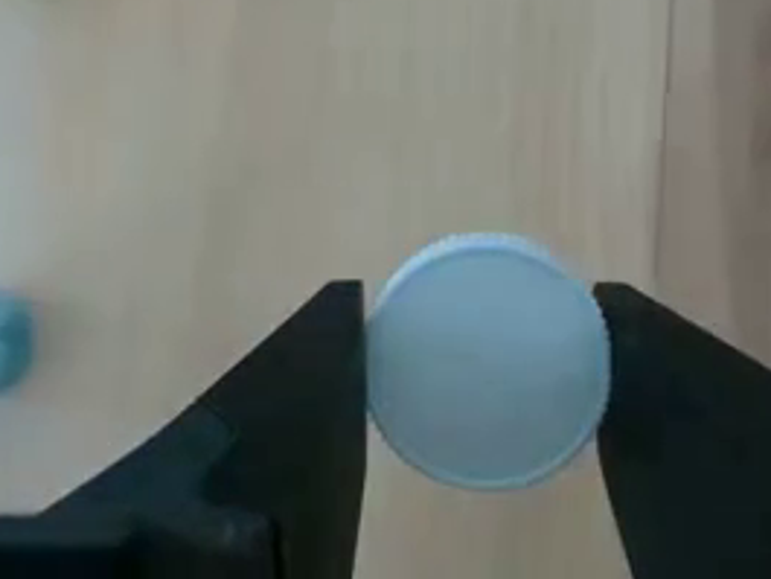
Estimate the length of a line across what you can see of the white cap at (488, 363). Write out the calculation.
Real size ~ 2.6 cm
Endpoints: (488, 237), (488, 487)
Size in pixels = 487 - 237 = 250 px
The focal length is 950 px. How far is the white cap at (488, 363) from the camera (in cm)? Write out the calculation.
Depth = focal length * real size / size in pixels = 950 * 2.6 / 250 = 9.9 cm
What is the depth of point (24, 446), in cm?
19.9
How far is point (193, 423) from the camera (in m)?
0.071
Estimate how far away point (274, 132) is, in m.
0.199
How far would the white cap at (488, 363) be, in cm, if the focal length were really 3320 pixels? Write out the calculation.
Depth = focal length * real size / size in pixels = 3320 * 2.6 / 250 = 34.5 cm
